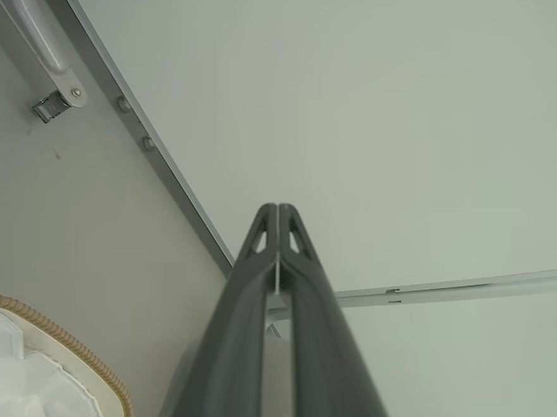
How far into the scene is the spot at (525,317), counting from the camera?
Depth: 845 millimetres.

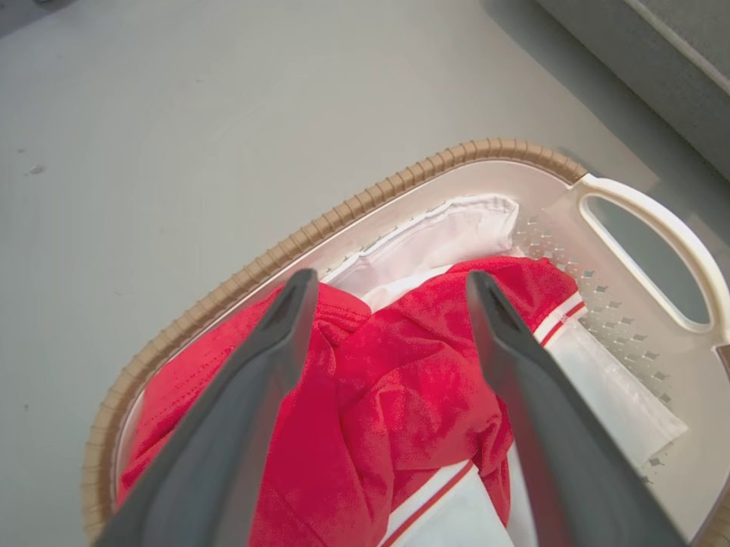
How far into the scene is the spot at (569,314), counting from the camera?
Depth: 249 millimetres.

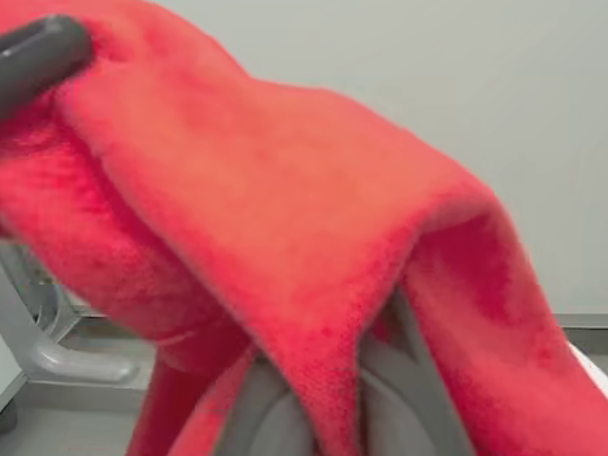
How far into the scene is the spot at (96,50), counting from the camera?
Depth: 143 millimetres.

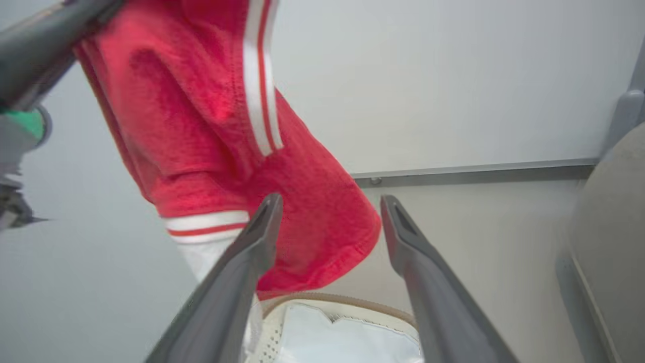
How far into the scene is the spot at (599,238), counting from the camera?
Depth: 307 millimetres.

